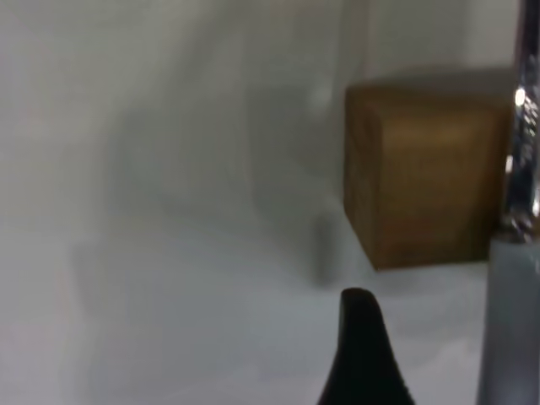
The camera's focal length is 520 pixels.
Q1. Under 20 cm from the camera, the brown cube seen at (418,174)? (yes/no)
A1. Yes.

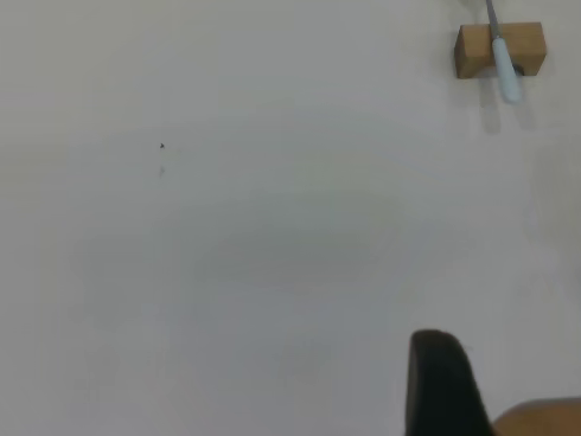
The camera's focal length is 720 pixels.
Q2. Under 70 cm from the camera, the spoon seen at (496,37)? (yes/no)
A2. Yes.

